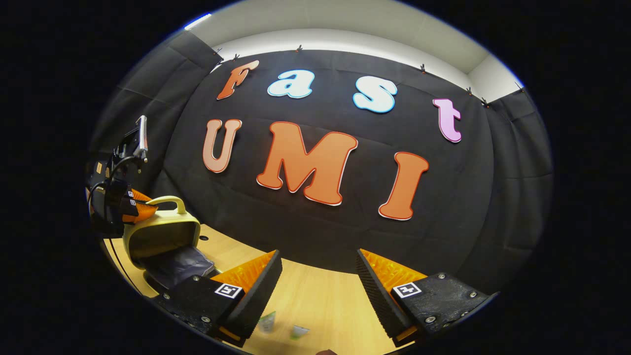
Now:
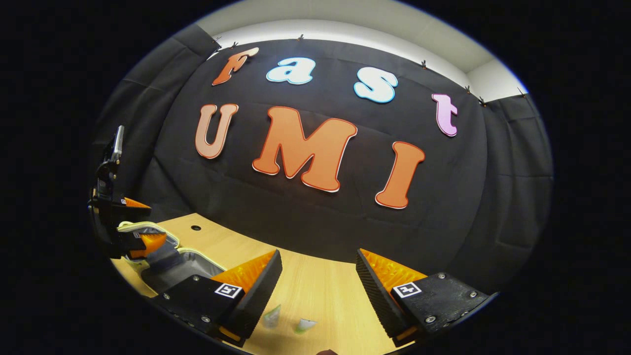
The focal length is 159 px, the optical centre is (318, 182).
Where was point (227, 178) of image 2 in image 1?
[234, 192]
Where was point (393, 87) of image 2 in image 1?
[393, 95]
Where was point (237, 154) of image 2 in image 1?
[242, 168]
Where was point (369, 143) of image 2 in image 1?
[370, 155]
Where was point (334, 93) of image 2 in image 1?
[334, 105]
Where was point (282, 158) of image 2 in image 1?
[284, 173]
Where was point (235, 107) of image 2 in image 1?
[239, 123]
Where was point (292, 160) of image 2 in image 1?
[294, 174]
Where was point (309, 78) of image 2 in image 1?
[309, 91]
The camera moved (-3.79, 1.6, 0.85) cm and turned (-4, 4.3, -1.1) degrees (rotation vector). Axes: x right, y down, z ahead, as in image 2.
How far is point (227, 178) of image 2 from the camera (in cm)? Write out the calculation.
Match in image 1: (234, 192)
Lens distortion: too large to triangulate
Depth by eye ≈ 63.7 cm
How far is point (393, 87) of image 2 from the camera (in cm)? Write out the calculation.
Match in image 1: (393, 95)
Lens distortion: too large to triangulate
Depth by eye ≈ 53.5 cm
